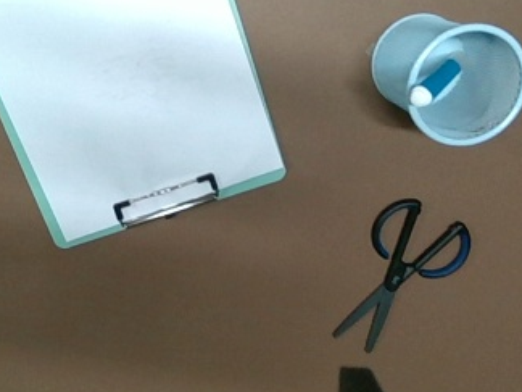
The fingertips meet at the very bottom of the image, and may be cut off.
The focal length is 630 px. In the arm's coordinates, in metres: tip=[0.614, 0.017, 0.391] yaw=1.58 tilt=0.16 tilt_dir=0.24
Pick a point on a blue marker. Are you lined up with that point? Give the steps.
Blue marker: pixel (429, 87)
Going straight down, the gripper lands at: (167, 103)
Offset right in the picture ≈ 0.191 m
Offset up in the picture ≈ 0.025 m
Picture right, in the arm's axes = (cos(yaw), sin(yaw)) = (cos(1.58), sin(1.58)) = (-0.009, 1.000)
Picture up, in the arm's axes = (-sin(yaw), cos(yaw)) = (-1.000, -0.009)
Move = offset right * picture right + offset up * picture up = 0.191 * (-0.009, 1.000) + 0.025 * (-1.000, -0.009) = (-0.027, 0.191) m
Goal = tip + move = (0.614, 0.017) + (-0.027, 0.191) = (0.587, 0.208) m
Distance to move = sqrt((-0.027)^2 + 0.191^2) = 0.193 m
Lined up (within 0.02 m)? 0.193 >= 0.02, so no
